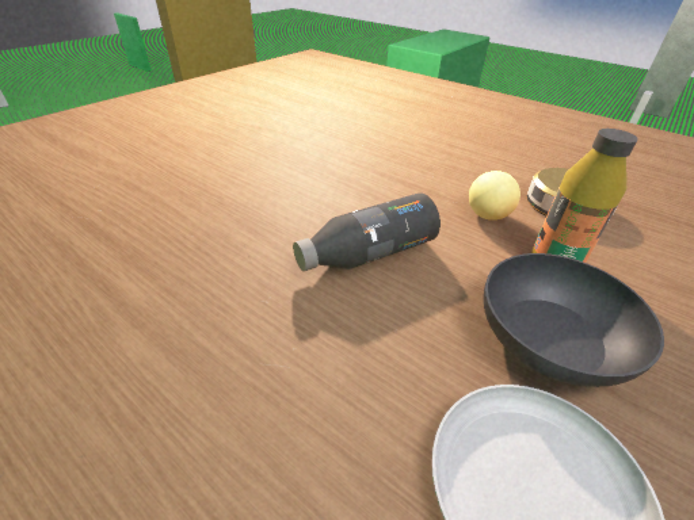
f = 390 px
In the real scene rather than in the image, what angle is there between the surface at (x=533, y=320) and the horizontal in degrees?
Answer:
0
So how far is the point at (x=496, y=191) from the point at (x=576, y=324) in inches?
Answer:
6.6
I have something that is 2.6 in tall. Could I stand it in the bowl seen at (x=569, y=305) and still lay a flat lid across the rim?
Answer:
nope
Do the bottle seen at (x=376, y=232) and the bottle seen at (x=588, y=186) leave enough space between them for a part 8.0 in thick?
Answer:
nope
